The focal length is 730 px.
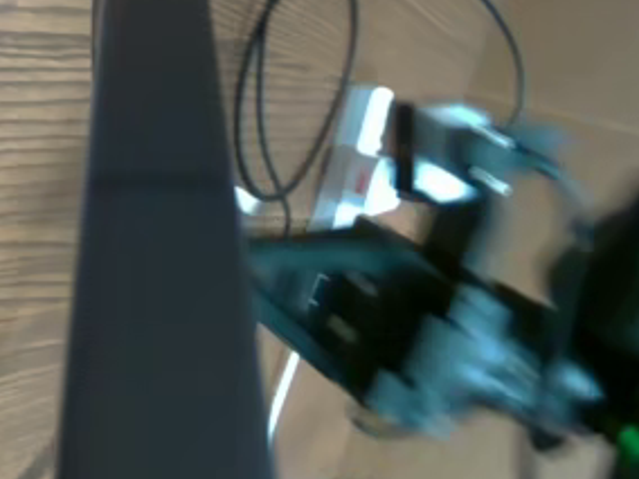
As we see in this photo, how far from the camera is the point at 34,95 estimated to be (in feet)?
1.043

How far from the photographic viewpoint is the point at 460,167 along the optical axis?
0.324 m

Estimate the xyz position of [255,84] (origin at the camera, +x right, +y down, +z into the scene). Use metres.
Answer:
(-0.045, -0.106, 0.501)

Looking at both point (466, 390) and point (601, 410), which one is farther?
point (601, 410)

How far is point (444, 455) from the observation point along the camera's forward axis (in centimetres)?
107.1

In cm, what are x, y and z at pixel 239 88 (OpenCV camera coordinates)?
(-5.4, -10.0, 48.3)

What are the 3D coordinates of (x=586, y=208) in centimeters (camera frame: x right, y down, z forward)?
(32.4, -4.0, 100.3)

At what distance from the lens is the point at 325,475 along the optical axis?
1059mm

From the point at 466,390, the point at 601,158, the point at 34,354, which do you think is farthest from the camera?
the point at 601,158

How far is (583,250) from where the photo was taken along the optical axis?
36.2cm

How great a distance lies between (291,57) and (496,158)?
26.2 cm

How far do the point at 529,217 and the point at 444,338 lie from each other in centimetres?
74.3

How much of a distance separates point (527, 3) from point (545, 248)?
32.2 centimetres

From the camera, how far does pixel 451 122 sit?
32.9cm

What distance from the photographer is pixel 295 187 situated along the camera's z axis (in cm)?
62.6

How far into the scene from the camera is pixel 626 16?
3.256ft

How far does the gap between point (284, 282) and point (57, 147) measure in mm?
135

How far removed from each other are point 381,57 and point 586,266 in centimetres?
39.6

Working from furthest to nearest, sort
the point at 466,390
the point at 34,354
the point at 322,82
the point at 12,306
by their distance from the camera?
the point at 322,82 > the point at 34,354 > the point at 12,306 > the point at 466,390

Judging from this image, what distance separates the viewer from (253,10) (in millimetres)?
467

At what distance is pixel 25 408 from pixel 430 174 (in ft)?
0.820

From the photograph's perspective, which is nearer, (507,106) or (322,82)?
(322,82)

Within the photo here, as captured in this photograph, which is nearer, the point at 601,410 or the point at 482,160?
the point at 482,160
